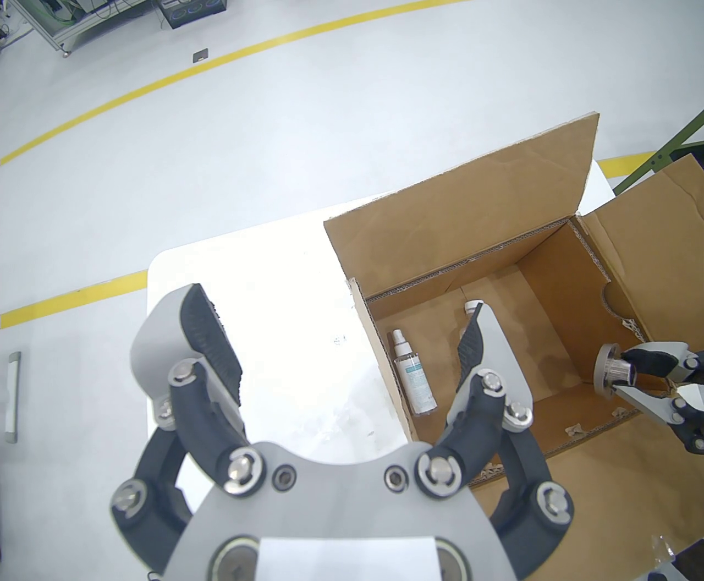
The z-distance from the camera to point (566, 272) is 359mm.
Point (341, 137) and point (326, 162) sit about 165mm from each other.
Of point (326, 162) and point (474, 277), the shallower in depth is point (474, 277).
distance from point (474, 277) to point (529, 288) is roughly 107mm
